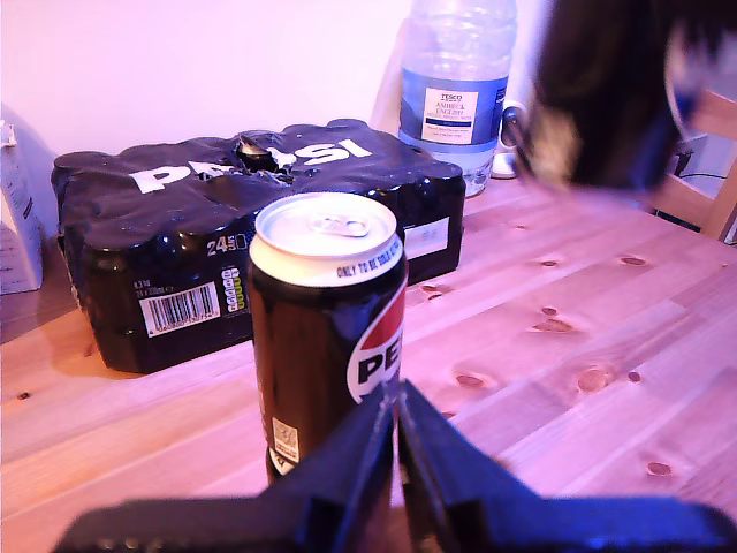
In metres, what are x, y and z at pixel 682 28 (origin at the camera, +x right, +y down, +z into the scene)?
(0.095, -0.079, 0.162)

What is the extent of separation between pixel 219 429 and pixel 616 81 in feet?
1.161

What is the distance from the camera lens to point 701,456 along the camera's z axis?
0.399m

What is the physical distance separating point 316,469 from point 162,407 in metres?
0.375

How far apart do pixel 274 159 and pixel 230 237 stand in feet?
0.566

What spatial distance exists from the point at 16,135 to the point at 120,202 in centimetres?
20.1

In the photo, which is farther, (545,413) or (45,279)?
(45,279)

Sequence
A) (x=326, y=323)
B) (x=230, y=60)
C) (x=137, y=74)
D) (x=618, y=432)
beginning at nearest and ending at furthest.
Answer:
(x=326, y=323)
(x=618, y=432)
(x=137, y=74)
(x=230, y=60)

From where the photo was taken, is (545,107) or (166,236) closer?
(545,107)

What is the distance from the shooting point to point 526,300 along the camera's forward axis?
57.3 centimetres

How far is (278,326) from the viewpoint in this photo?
190 millimetres

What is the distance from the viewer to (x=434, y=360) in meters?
0.481

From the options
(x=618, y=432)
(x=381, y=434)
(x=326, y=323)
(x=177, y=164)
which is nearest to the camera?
(x=381, y=434)

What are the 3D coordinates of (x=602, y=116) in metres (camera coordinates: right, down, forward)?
(0.077, -0.057, 0.179)

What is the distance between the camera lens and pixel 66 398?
1.389 feet

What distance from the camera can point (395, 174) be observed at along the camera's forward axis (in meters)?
0.549

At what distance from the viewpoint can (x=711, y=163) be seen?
155.6cm

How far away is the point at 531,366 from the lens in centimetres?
47.9

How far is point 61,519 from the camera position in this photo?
0.334m

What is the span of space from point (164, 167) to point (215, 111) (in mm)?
159

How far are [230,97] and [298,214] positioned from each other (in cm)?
52.8

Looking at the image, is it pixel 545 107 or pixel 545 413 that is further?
pixel 545 413

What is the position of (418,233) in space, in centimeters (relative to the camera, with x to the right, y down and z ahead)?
(4.5, -5.3, 55.7)
